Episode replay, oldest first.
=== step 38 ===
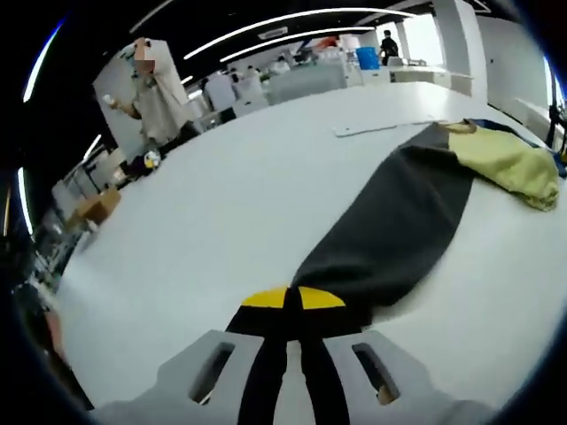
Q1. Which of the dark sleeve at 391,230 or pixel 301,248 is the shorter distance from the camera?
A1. The dark sleeve at 391,230

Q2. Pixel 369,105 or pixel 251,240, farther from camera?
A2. Pixel 369,105

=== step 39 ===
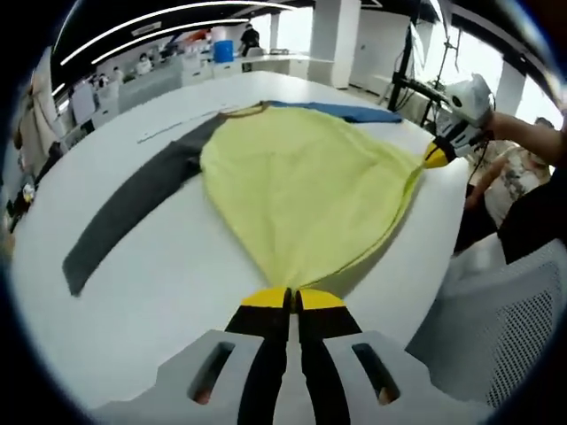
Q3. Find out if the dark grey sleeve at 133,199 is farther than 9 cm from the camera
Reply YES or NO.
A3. YES

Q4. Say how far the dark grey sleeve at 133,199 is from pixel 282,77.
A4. 87.4 cm

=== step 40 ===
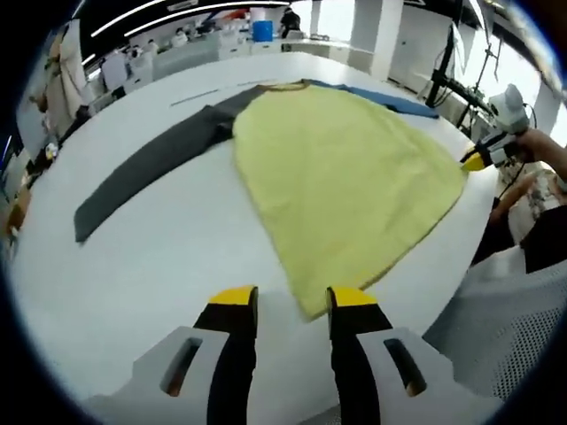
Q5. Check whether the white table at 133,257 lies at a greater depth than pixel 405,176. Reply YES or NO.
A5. NO

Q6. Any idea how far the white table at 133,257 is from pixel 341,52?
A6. 351.2 cm

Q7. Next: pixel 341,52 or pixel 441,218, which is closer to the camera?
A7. Pixel 441,218

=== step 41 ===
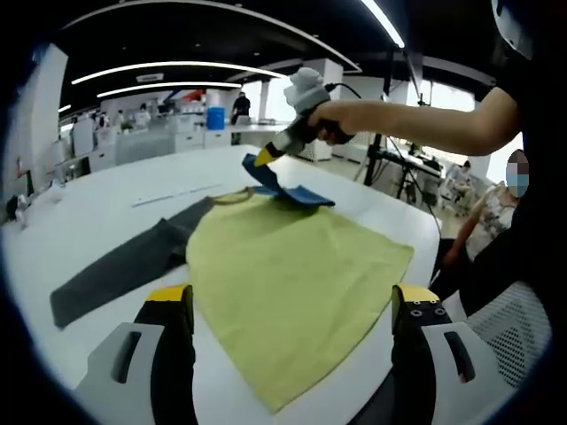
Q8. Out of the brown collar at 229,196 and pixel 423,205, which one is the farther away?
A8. Pixel 423,205

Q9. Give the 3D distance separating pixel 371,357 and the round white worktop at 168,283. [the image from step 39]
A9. 17.8 cm

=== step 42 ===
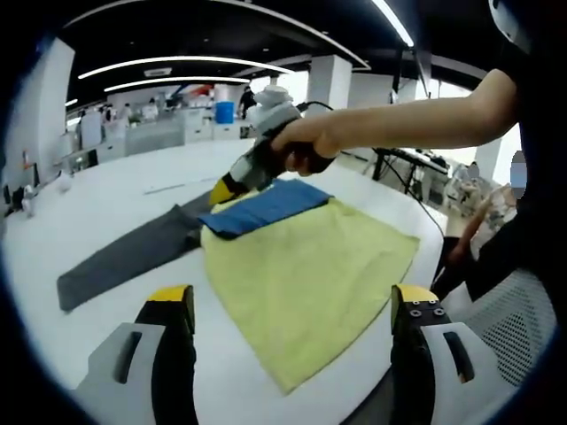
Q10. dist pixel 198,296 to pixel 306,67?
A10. 616.3 cm

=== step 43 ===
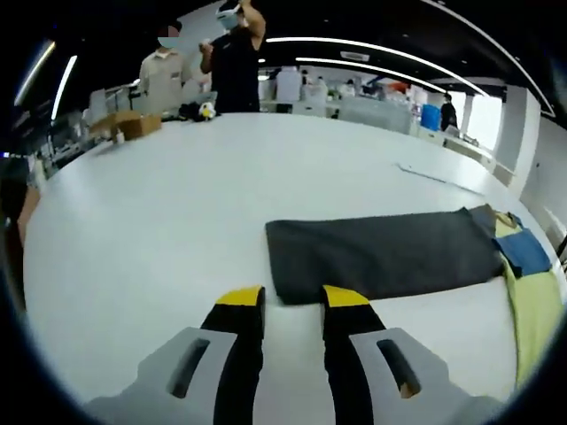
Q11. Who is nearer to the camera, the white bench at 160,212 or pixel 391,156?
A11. The white bench at 160,212

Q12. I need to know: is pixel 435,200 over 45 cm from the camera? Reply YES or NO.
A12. NO

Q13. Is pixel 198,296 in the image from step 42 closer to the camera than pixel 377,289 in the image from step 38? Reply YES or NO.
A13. NO

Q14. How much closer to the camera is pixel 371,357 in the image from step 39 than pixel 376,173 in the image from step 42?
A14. 82.3 cm

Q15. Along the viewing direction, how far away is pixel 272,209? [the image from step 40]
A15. 17.4 cm

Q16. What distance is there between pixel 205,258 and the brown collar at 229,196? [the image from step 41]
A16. 23.6 cm

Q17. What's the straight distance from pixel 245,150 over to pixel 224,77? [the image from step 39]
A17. 87.2 cm

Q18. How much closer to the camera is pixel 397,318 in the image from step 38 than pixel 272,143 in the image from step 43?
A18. 32.9 cm

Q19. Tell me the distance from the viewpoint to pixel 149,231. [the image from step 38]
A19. 31.4 cm

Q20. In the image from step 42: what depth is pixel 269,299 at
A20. 20.5 cm

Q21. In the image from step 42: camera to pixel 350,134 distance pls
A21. 19.5 cm

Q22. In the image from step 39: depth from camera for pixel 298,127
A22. 34.2 cm

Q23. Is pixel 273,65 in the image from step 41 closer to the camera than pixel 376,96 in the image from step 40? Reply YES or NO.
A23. NO

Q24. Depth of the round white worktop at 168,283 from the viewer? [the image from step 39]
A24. 14.4 cm

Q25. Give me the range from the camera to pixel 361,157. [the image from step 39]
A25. 28.0 cm

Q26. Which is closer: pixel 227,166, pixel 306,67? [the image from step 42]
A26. Pixel 227,166

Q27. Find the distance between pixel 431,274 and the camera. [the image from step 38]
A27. 11.7 cm

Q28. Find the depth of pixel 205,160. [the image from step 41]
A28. 77.4 cm

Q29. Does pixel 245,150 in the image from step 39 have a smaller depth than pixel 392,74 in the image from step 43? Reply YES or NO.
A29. YES

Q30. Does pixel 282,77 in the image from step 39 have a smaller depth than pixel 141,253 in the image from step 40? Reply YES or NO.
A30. NO

